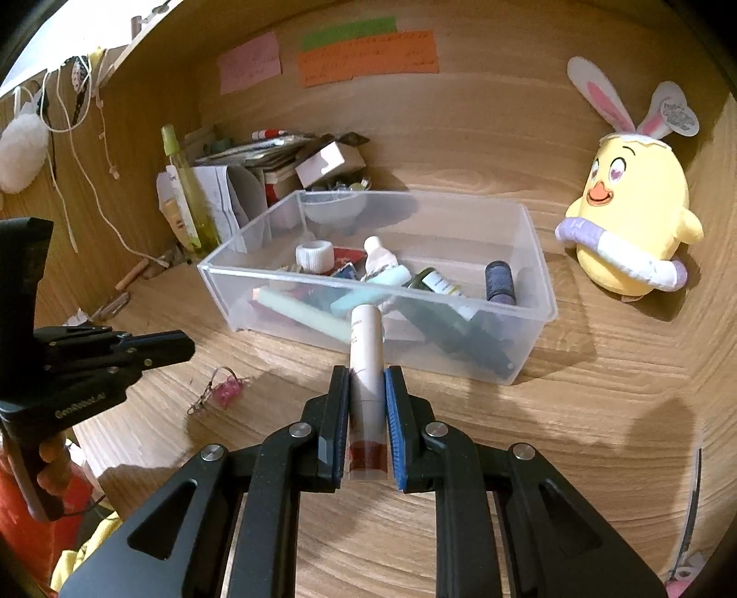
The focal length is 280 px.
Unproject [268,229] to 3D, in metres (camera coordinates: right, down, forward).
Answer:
(-0.100, -0.080, 0.280)

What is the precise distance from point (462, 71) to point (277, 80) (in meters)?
0.28

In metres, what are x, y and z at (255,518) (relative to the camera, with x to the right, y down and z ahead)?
(-0.023, 0.045, 0.045)

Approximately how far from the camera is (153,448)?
0.533 ft

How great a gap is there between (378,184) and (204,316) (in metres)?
0.30

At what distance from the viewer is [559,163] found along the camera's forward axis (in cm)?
26.9

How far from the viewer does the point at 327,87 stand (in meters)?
0.33

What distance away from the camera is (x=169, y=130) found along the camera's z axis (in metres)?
0.27

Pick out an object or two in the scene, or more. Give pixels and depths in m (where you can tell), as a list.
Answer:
- table (507, 437): 0.151 m
- yellow chick plush (631, 221)
- white tube (365, 350): 0.125 m
- clear bin (537, 258)
- pink charm (227, 393): 0.203 m

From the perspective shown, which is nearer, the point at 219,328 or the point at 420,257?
the point at 219,328

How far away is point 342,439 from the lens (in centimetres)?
8.0

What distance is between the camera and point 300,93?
0.34m

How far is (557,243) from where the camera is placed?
0.31 m

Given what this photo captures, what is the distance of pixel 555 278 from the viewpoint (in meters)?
0.26

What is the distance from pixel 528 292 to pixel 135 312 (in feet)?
1.53

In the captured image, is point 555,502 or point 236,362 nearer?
point 555,502

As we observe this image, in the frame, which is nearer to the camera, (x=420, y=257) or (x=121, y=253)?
(x=420, y=257)

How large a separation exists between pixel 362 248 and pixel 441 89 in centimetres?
23.9
